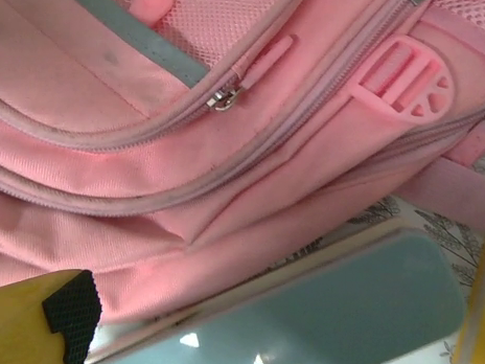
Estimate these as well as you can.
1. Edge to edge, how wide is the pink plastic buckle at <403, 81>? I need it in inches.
I'd estimate 1.5 inches.
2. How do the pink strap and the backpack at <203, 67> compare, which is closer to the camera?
Should be the backpack.
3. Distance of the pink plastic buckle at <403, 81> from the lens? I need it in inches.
Estimated at 6.4 inches.
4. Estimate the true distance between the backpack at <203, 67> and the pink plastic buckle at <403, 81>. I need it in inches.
My estimate is 3.1 inches.
